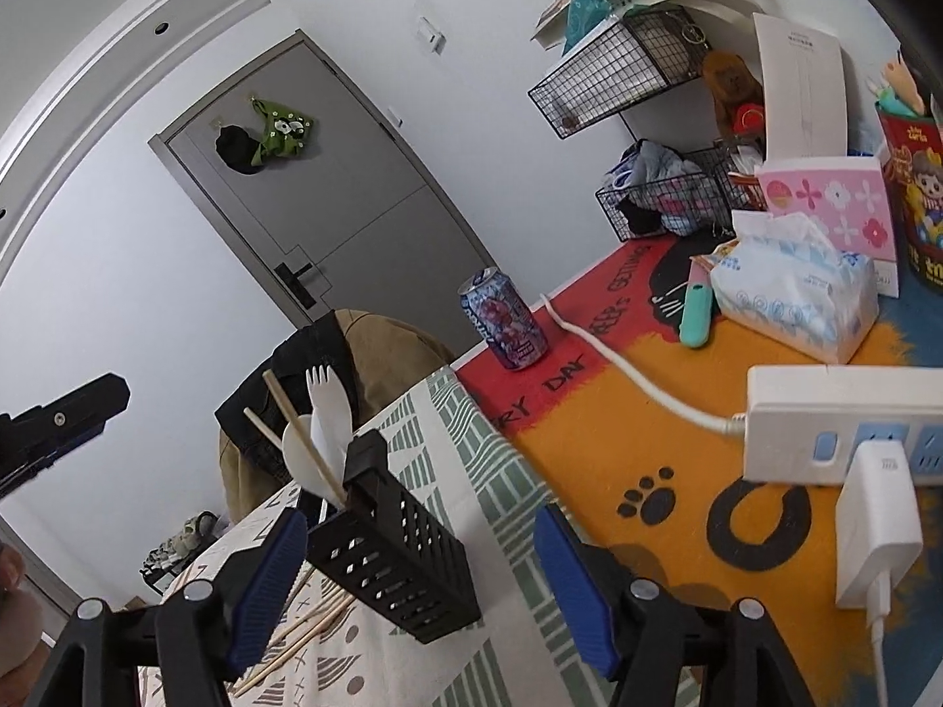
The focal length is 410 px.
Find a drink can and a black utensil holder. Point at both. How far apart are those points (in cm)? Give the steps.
Drink can: pixel (491, 302), depth ~ 41.6 cm
Black utensil holder: pixel (382, 548), depth ~ 20.0 cm
Gap across the image ~ 20.7 cm
Depth gap = 41.6 - 20.0 = 21.6 cm
Distance = sqrt(gap across the image**2 + depth gap**2) = sqrt(20.7**2 + 21.6**2) = 29.9 cm
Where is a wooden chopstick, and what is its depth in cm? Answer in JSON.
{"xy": [342, 501], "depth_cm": 19.4}
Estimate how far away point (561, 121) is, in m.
0.461
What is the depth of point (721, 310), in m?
0.294
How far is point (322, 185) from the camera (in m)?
1.531
